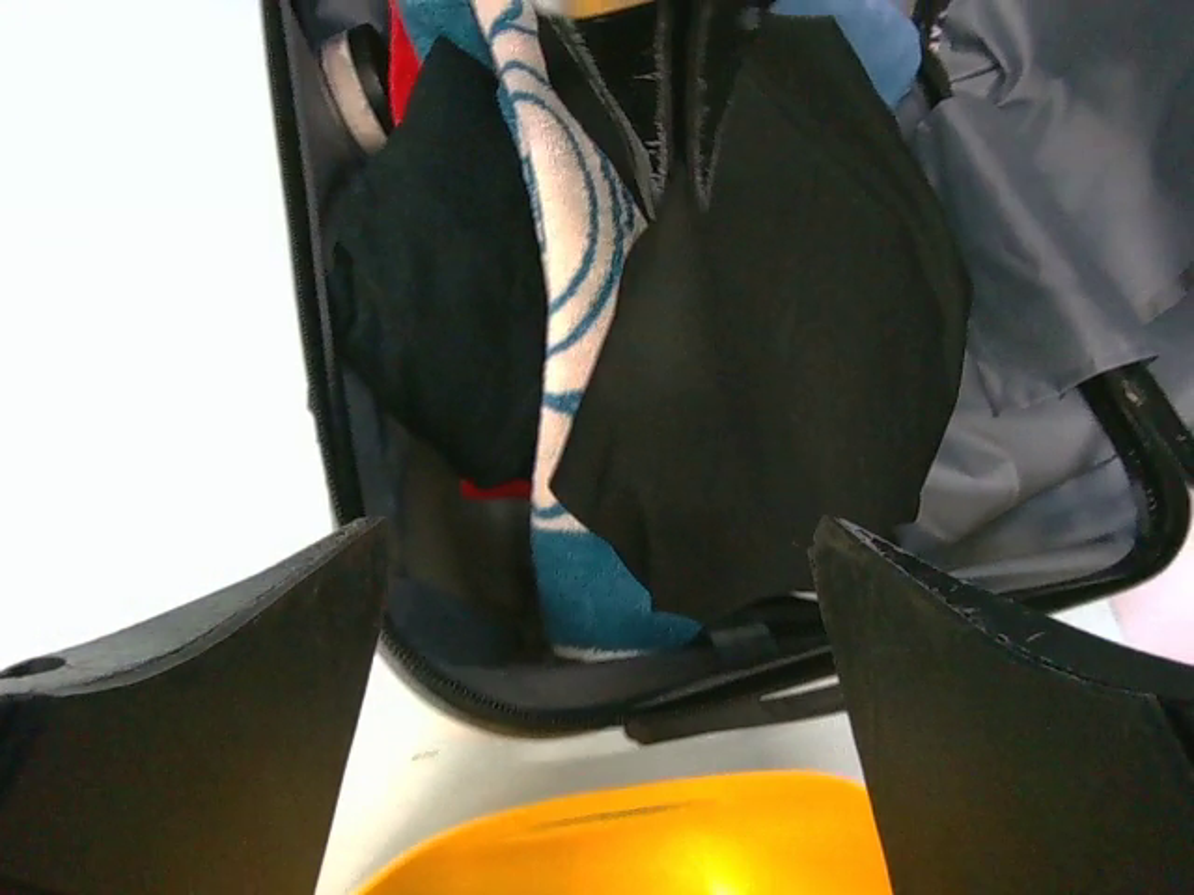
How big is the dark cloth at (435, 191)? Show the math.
Real span ≈ 16.2 cm
Opposite edges: (432, 49), (441, 452)
Span in the image = √((441 − 432)² + (452 − 49)²) = 403 px
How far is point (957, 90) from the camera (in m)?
0.50
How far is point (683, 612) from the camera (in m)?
0.26
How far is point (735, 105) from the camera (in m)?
0.29
